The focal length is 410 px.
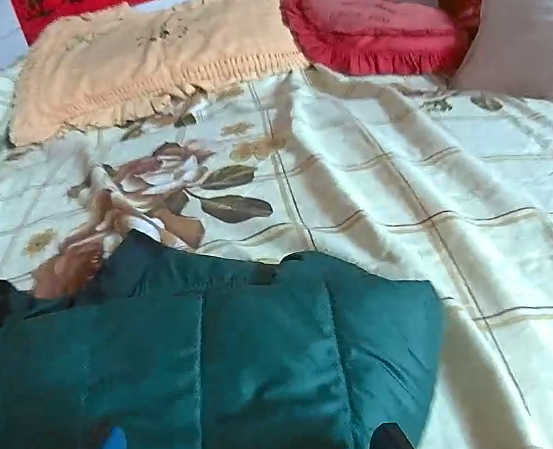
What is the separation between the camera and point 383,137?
16.44 inches

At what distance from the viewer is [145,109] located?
774 millimetres

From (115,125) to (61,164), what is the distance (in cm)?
26.1

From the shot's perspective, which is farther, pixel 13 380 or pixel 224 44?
pixel 224 44

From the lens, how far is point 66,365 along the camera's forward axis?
0.524ft

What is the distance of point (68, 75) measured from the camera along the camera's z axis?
0.784m

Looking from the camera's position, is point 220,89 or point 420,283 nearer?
point 420,283

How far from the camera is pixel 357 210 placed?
31.1cm

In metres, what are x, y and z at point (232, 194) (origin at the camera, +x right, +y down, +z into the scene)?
(-0.040, -0.028, 0.375)

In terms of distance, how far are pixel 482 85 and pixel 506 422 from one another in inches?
25.27

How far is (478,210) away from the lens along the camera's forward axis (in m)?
0.308

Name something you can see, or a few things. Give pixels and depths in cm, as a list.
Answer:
- floral bedspread [504,224]: 29.2 cm
- teal quilted puffer jacket [171,418]: 13.7 cm

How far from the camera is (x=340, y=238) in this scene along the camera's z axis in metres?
0.295

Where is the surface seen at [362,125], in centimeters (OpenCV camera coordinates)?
(9.5, -11.3, 44.3)

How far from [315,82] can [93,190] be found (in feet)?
1.470

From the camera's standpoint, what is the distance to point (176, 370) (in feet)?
0.501

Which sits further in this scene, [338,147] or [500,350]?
[338,147]

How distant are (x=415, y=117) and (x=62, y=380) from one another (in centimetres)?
42.5
